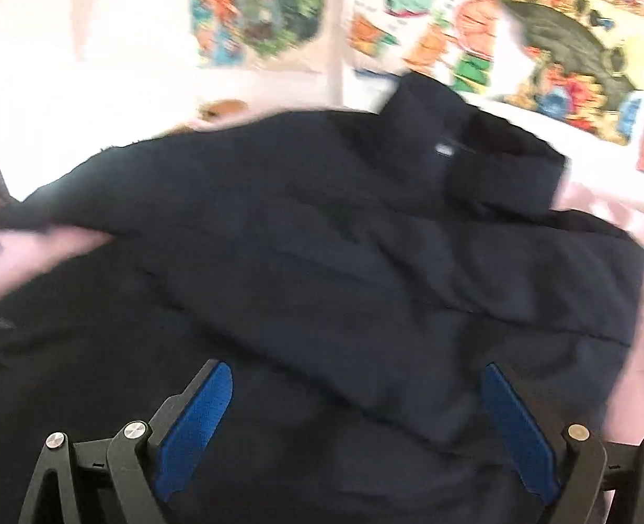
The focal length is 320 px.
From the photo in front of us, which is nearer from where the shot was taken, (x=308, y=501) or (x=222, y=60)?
(x=308, y=501)

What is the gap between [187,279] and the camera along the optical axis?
0.230 metres

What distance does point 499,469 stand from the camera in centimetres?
12.5

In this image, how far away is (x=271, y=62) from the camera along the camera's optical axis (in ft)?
2.323

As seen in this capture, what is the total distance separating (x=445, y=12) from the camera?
0.409 metres

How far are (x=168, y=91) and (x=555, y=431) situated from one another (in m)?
1.385

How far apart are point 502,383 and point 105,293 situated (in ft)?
0.840

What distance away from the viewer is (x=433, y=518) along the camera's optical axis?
10.5cm

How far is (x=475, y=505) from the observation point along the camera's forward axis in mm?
108

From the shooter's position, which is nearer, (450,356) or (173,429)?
(173,429)

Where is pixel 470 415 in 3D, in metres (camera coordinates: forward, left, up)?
(0.153, -0.082, -0.087)

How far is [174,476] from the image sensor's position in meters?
0.062

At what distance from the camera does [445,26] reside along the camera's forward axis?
0.427m

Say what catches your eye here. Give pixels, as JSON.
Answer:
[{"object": "dark jacket", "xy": [331, 286]}]

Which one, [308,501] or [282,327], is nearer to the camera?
[308,501]

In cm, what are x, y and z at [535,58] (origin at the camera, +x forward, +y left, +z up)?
(36.9, -34.3, 34.7)

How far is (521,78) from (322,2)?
0.438 metres

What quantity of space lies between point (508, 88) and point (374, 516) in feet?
1.997
